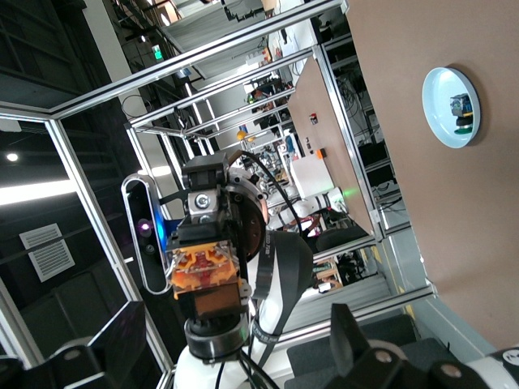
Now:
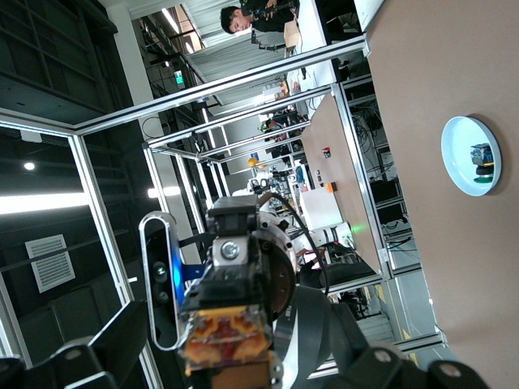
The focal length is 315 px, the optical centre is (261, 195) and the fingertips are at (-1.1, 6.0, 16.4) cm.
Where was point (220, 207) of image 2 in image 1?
[191, 166]
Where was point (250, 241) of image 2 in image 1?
[221, 193]
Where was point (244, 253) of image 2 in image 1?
[214, 202]
